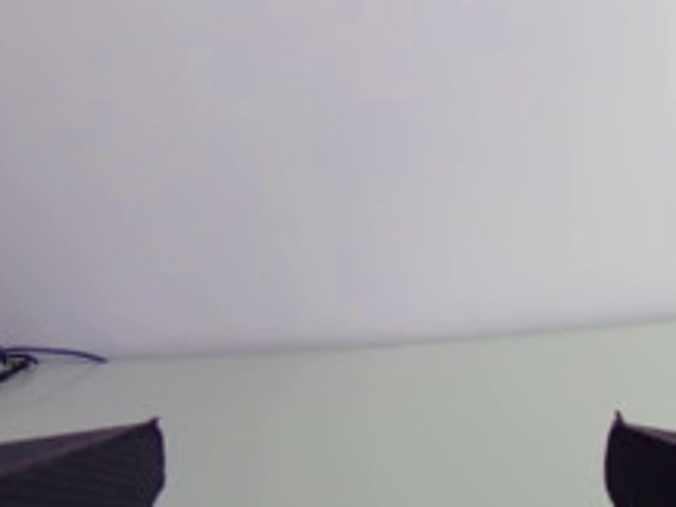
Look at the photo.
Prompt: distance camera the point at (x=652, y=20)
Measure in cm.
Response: 72.9

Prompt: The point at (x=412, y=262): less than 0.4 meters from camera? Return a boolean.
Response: false

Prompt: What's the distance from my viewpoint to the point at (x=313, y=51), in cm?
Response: 74.8

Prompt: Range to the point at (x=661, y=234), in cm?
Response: 77.5

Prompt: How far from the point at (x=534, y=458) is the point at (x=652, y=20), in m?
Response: 0.530

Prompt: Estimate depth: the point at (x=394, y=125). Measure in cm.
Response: 76.1

